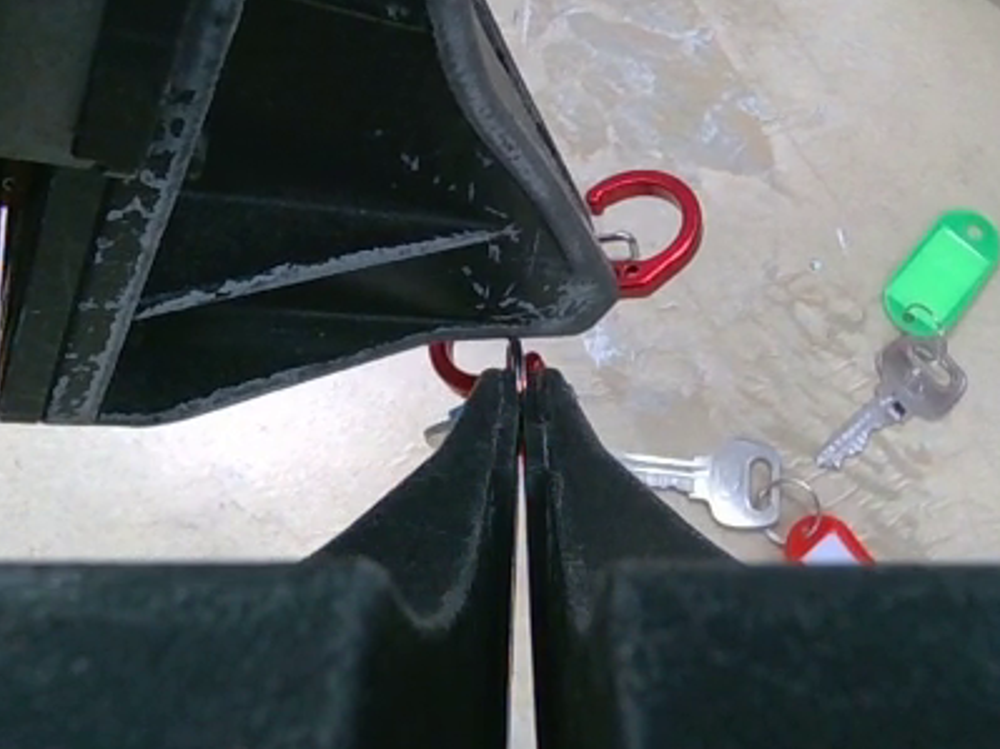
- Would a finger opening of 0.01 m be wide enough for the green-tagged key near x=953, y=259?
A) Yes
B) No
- B
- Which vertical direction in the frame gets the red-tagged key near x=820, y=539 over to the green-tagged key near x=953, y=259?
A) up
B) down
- A
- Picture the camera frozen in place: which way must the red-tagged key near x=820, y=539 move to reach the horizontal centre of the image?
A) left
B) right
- A
